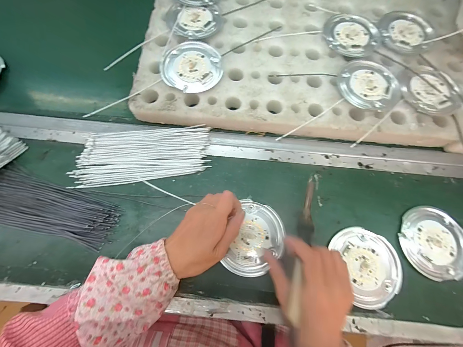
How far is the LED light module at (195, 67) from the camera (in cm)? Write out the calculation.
Edge pixels: (159, 67), (222, 67)
Real size ≈ 11.0 cm
Size in the image = 222 − 159 = 63 px
Focal length ≈ 190 px
Depth = focal length × real size / size in the image = 190 × 11.0 / 63 = 33.2 cm
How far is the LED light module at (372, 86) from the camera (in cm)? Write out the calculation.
Edge pixels: (336, 86), (400, 86)
Real size ≈ 11.0 cm
Size in the image = 400 − 336 = 64 px
Depth = focal length × real size / size in the image = 190 × 11.0 / 64 = 32.7 cm
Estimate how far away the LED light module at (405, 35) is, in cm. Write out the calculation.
Edge pixels: (379, 33), (435, 33)
Real size ≈ 10.5 cm
Size in the image = 435 − 379 = 56 px
Depth = focal length × real size / size in the image = 190 × 10.5 / 56 = 35.6 cm
